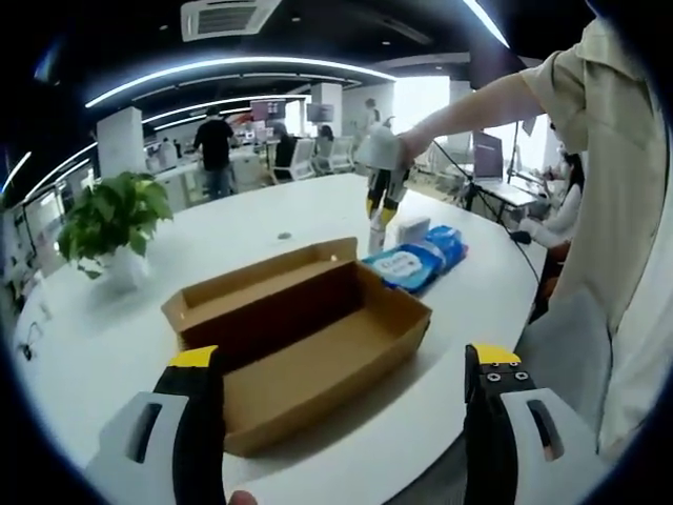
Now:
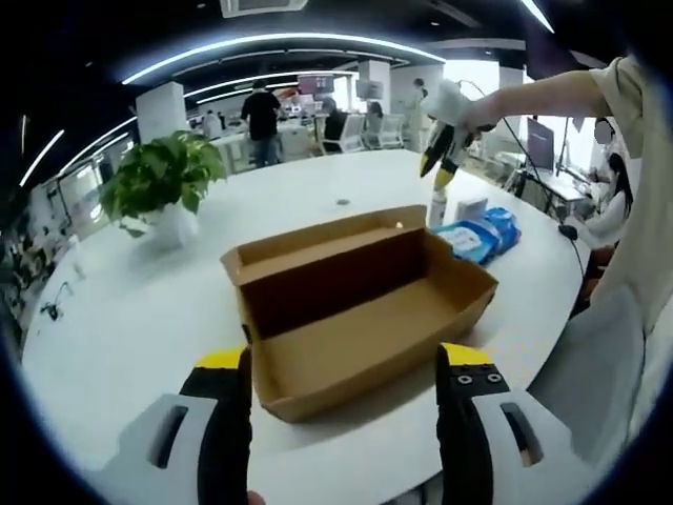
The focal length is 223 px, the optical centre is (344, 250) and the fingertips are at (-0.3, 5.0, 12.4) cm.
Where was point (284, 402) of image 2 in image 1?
[233, 436]
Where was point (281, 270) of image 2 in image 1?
[222, 313]
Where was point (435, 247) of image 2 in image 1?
[368, 279]
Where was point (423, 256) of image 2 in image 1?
[358, 287]
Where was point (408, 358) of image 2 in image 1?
[343, 389]
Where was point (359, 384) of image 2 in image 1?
[293, 419]
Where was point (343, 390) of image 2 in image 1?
[278, 426]
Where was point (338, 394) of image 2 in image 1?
[275, 429]
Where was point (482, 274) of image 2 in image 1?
[414, 303]
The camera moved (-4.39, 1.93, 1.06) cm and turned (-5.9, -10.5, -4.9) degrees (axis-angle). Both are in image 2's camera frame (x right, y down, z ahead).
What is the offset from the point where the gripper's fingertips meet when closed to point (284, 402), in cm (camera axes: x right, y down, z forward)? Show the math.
In image 1: (233, 436)
Lens distortion: too large to triangulate
Depth by eye ≈ 14.1 cm
Right of the camera ≈ -4.7 cm
Down from the camera ≈ 12.0 cm
From the fingertips = (right, down, depth) - fingertips = (-4.7, 12.0, 14.1) - (-0.3, 5.0, 12.4) = (-4.4, 7.0, 1.7) cm
If I closed now, would that point be between the fingertips? no
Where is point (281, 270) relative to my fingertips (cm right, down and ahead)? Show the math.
In image 1: (222, 313)
Lens distortion: too large to triangulate
Depth by eye ≈ 26.4 cm
Right of the camera ≈ -7.7 cm
Down from the camera ≈ 2.5 cm
From the fingertips = (right, down, depth) - fingertips = (-7.7, 2.5, 26.4) - (-0.3, 5.0, 12.4) = (-7.4, -2.5, 14.0) cm
If I closed now, would that point be between the fingertips? no
